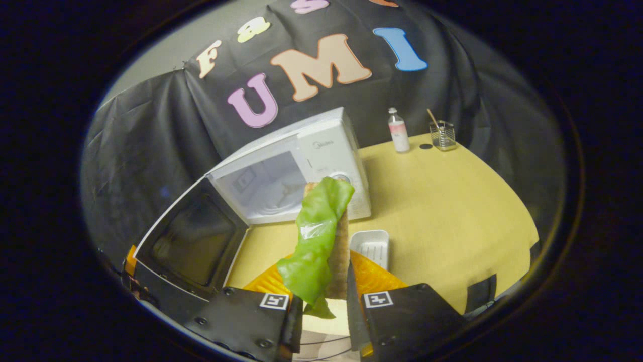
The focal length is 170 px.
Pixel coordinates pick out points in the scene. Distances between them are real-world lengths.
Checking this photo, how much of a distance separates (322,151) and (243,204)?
1.138 ft

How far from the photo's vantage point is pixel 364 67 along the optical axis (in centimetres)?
47.0

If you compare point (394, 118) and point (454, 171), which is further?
point (394, 118)

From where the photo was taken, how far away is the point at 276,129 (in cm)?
75.3

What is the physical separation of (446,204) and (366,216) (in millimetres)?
202

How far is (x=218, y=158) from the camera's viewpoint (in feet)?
3.021

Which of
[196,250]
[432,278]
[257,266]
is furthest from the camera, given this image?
[257,266]

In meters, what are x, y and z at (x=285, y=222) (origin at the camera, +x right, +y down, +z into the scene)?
(-0.111, 0.126, 0.456)

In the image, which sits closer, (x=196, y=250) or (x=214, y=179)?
(x=196, y=250)

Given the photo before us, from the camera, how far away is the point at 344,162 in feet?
0.917

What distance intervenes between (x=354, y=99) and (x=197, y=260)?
2.659ft

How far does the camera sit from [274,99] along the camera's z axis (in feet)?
2.100

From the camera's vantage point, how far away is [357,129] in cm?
68.4

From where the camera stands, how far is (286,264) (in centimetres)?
8.3

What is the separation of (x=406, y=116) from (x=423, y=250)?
61.7cm

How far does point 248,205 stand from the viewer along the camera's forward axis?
484 mm

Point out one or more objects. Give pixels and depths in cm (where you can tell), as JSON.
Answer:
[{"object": "microwave", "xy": [301, 171]}, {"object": "sandwich", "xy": [321, 236], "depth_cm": 9.7}, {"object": "white tray", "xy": [370, 246], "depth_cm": 28.8}]

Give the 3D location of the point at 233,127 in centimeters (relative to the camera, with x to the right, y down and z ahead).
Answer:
(-51.5, -37.6, 78.1)
